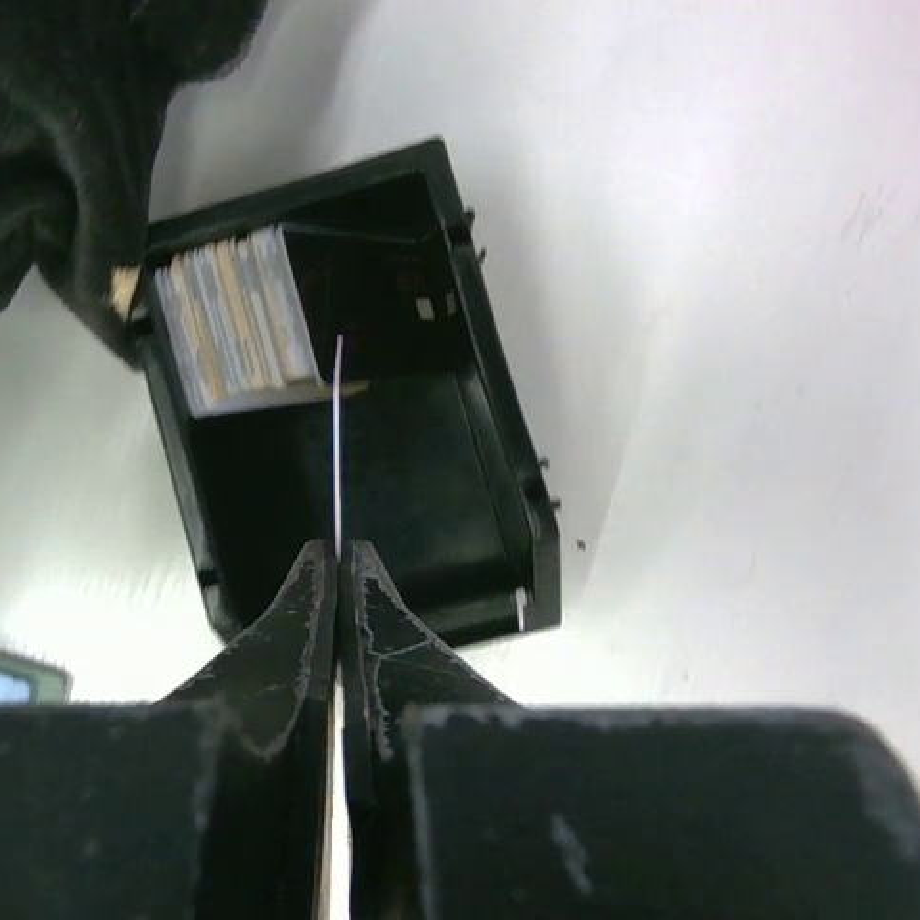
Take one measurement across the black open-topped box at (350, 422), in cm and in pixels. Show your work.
Actual span ≈ 12.0 cm
Edge pixels: (173, 471), (511, 378)
Span in pixels = √((511 - 173)² + (471 - 378)²) = 351 px
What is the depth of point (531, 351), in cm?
35.5
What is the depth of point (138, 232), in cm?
27.2
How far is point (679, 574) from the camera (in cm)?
34.8
